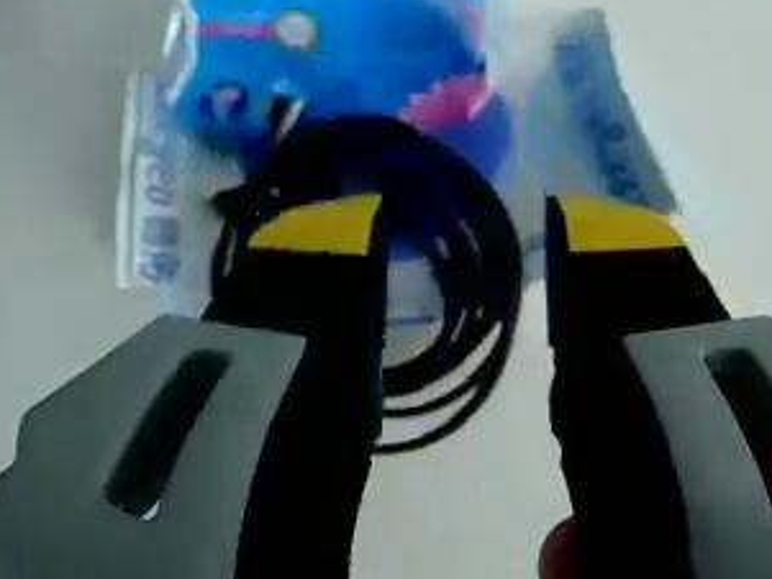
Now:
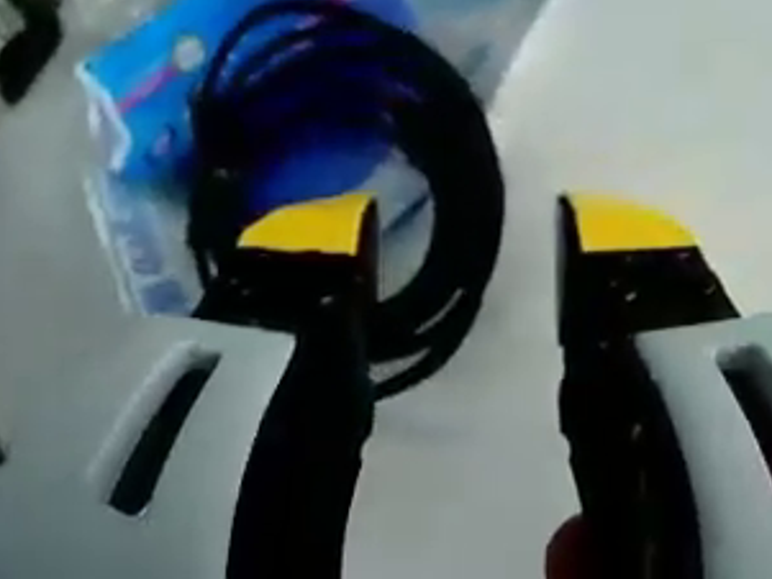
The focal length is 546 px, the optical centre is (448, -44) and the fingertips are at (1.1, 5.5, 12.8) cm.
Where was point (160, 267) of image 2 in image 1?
[171, 200]
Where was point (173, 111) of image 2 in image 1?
[253, 78]
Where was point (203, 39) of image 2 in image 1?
[316, 26]
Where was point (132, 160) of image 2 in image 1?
[188, 92]
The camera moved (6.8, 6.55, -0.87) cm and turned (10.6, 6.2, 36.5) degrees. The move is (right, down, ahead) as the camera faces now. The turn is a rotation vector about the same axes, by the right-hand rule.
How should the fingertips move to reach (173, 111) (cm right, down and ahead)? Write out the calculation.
Same point in image 1: (253, 78)
Lens distortion: significant, but it mostly cancels in the depth
With the camera's turn undone = (253, 78) rotated by (-10.6, -6.2, -36.5) degrees = (329, 316)
Disparity in y = 316 - 111 = 205 px
Pixels from centre = 316 - (-44) = 360 px
Depth = (focal length × move down - pixels from centre × move ahead) / disparity = (546 × 6.55 - 360 × (-0.87)) / 205 = (3576.3 - (-313.2)) / 205 = 3889.5 / 205 = 19.0 cm
Right of the camera ≈ -10.9 cm
Down from the camera ≈ 6.2 cm
Offset = (right, down, depth) - fingertips = (-10.9, 6.2, 19.0) - (1.1, 5.5, 12.8) = (-12.0, 0.7, 6.2) cm
Between the fingers? no
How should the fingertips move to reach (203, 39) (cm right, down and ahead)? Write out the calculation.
Same point in image 1: (316, 26)
Lens distortion: significant, but it mostly cancels in the depth
With the camera's turn undone = (316, 26) rotated by (-10.6, -6.2, -36.5) degrees = (353, 220)
Disparity in y = 220 - 39 = 181 px
Pixels from centre = 220 - (-44) = 264 px
Depth = (focal length × move down - pixels from centre × move ahead) / disparity = (546 × 6.55 - 264 × (-0.87)) / 181 = (3576.3 - (-229.68)) / 181 = 3805.98 / 181 = 21.0 cm
Right of the camera ≈ -10.2 cm
Down from the camera ≈ 3.5 cm
Offset = (right, down, depth) - fingertips = (-10.2, 3.5, 21.0) - (1.1, 5.5, 12.8) = (-11.3, -2.0, 8.2) cm
Between the fingers? no
